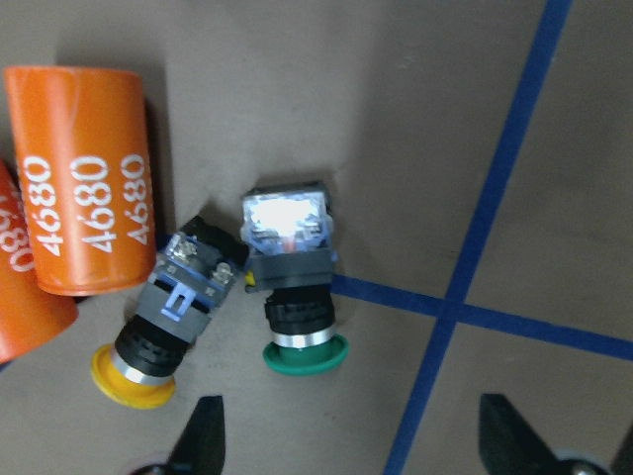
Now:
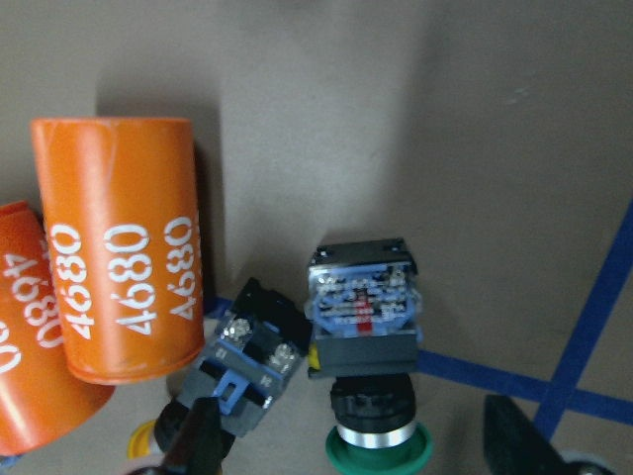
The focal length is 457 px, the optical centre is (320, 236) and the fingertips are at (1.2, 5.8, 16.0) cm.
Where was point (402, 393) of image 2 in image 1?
[322, 302]
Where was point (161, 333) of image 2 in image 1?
[120, 253]
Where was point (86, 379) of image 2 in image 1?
[56, 292]
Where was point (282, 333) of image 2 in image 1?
[222, 253]
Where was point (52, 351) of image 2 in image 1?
[24, 275]
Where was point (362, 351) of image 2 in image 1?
[288, 266]
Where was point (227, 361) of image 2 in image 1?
[177, 276]
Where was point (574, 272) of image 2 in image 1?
[457, 206]
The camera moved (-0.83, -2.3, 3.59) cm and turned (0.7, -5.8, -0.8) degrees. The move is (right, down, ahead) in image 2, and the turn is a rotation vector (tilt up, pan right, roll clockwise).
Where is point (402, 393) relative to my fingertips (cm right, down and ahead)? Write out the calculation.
Same point in image 1: (322, 302)
Lens distortion: small
With the camera's turn undone = (322, 302) rotated by (-0.7, 5.8, 0.8) degrees = (368, 308)
Parallax in y = 308 − 393 = -85 px
Pixels from centre = 308 − 236 = 72 px
Depth = (focal length × move down − pixels from centre × move ahead) ÷ parallax = (457 × (-2.3) − 72 × 3.59) ÷ (-85) = (-1051.1 − 258.48) ÷ (-85) = -1309.58 ÷ (-85) = 15.4 cm
Right of the camera = (x − centre x) × depth ÷ focal length = (402 − 320) × 15.4 ÷ 457 = 2.8 cm
Down from the camera = (y − centre y) × depth ÷ focal length = (393 − 236) × 15.4 ÷ 457 = 5.3 cm
From the fingertips = (right, down, depth) − fingertips = (2.8, 5.3, 15.4) − (1.2, 5.8, 16.0) = (1.6, -0.5, -0.6) cm
Between the fingers? yes
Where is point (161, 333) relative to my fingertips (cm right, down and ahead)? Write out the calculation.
Same point in image 1: (120, 253)
Lens distortion: small
With the camera's turn undone = (120, 253) rotated by (-0.7, 5.8, 0.8) degrees = (173, 255)
Parallax in y = 255 − 333 = -78 px
Pixels from centre = 255 − 236 = 19 px
Depth = (focal length × move down − pixels from centre × move ahead) ÷ parallax = (457 × (-2.3) − 19 × 3.59) ÷ (-78) = (-1051.1 − 68.21) ÷ (-78) = -1119.31 ÷ (-78) = 14.4 cm
Right of the camera = (x − centre x) × depth ÷ focal length = (161 − 320) × 14.4 ÷ 457 = -5.0 cm
Down from the camera = (y − centre y) × depth ÷ focal length = (333 − 236) × 14.4 ÷ 457 = 3.1 cm
From the fingertips = (right, down, depth) − fingertips = (-5.0, 3.1, 14.4) − (1.2, 5.8, 16.0) = (-6.2, -2.7, -1.6) cm
Between the fingers? no
